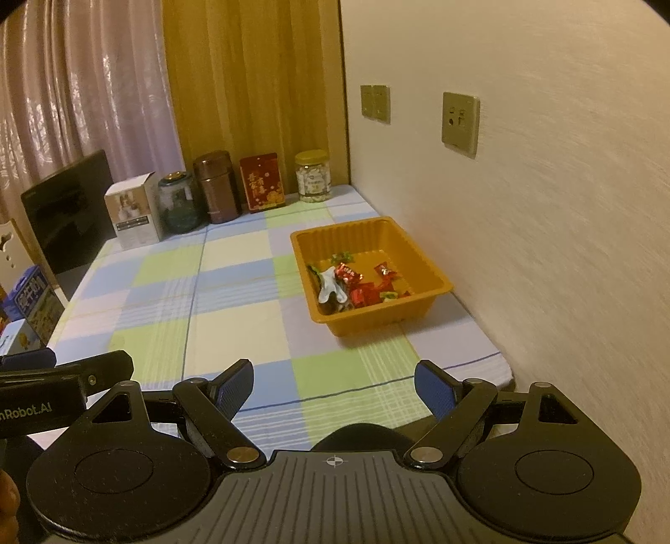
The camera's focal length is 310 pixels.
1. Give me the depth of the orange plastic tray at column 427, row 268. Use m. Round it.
0.50
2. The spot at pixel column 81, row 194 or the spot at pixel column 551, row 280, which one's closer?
spot at pixel column 551, row 280
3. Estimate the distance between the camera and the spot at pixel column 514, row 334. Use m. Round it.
0.39
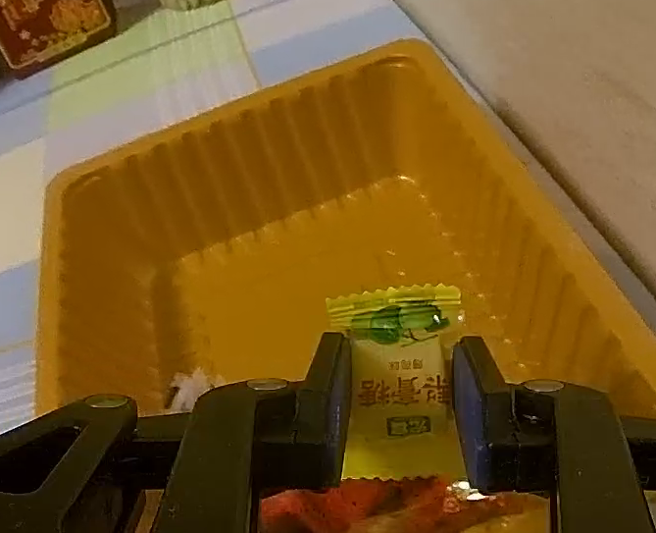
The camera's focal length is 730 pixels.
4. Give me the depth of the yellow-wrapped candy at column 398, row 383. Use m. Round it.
0.14
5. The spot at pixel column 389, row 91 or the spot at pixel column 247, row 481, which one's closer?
spot at pixel column 247, row 481
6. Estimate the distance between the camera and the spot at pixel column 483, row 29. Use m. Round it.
0.39
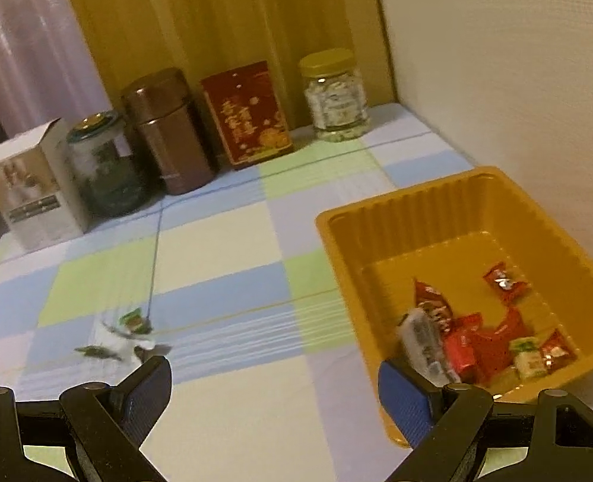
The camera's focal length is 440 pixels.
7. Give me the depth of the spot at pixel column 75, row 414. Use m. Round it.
0.08
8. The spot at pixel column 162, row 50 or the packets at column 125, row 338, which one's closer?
packets at column 125, row 338
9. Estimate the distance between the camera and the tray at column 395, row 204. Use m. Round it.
0.46
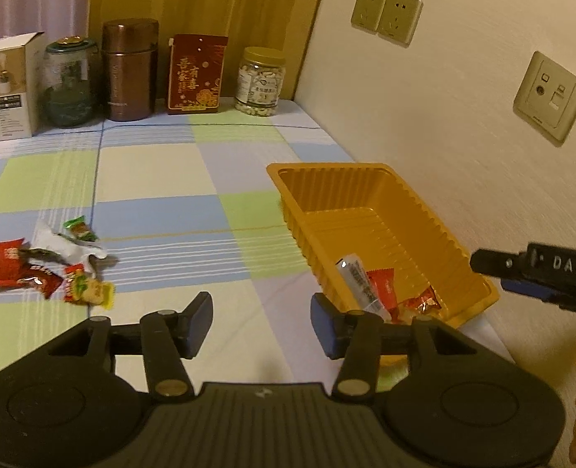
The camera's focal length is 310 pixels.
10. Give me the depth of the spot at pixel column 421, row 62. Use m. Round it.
0.41
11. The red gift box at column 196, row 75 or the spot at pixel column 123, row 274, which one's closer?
spot at pixel column 123, row 274
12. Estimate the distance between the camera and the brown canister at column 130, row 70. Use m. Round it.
0.46
